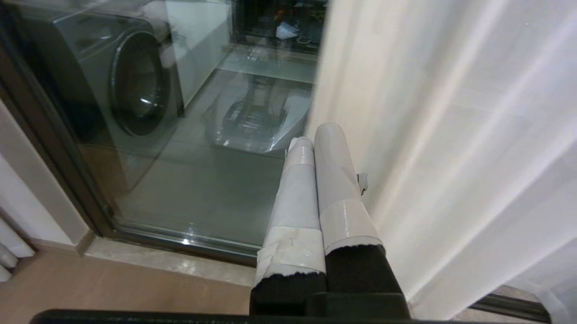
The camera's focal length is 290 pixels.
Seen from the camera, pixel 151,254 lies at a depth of 1241 mm.
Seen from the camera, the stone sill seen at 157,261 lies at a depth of 1221 mm.
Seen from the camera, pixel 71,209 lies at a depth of 1128 mm.
